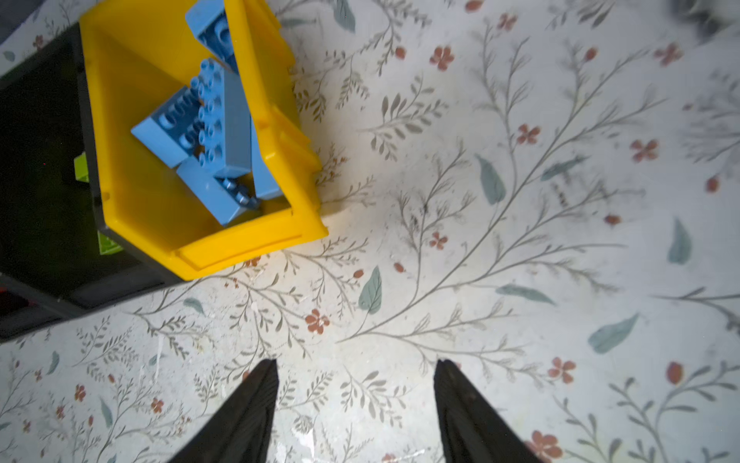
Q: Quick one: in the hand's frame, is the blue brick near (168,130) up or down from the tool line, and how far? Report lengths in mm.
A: up by 63 millimeters
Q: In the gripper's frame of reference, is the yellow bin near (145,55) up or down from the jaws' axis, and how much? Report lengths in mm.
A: up by 110 millimeters
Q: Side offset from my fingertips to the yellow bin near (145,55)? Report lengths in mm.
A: left by 169 millimeters
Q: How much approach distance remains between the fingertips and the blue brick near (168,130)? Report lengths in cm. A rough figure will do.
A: 13 centimeters
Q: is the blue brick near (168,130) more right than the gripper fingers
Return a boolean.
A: false
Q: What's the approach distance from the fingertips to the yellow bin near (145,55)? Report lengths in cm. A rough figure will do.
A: 17 centimeters
